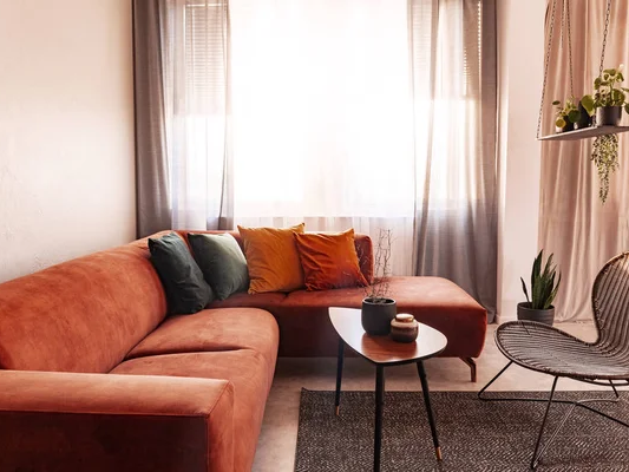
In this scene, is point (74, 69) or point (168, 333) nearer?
point (168, 333)

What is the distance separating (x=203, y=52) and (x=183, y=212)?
3.94ft

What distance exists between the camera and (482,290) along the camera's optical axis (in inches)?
157

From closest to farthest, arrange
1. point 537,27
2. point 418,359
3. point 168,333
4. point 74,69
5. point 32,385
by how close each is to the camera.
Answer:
point 32,385 < point 418,359 < point 168,333 < point 74,69 < point 537,27

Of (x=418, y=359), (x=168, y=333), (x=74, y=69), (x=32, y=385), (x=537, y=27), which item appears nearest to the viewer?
(x=32, y=385)

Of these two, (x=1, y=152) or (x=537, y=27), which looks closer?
(x=1, y=152)

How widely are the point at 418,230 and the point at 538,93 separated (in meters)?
1.30

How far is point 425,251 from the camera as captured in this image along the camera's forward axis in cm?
394

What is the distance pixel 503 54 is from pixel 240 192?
2187mm

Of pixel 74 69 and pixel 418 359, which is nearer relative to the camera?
pixel 418 359

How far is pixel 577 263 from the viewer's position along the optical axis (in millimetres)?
4077

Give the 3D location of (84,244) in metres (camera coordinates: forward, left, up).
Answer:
(2.92, 1.32, -0.05)

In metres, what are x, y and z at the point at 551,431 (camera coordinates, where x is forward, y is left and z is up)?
(2.28, -1.04, -0.85)

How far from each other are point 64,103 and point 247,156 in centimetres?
147

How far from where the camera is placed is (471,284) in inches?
157

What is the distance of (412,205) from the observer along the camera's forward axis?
3.97 meters

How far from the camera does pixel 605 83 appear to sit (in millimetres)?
2460

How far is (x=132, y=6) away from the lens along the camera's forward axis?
3.76m

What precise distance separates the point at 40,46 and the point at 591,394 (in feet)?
10.6

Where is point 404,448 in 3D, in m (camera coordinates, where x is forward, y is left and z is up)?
(2.11, -0.37, -0.87)

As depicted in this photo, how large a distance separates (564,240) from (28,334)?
3.82 m

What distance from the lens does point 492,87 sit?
3.86 metres

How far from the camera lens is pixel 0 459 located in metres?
1.16
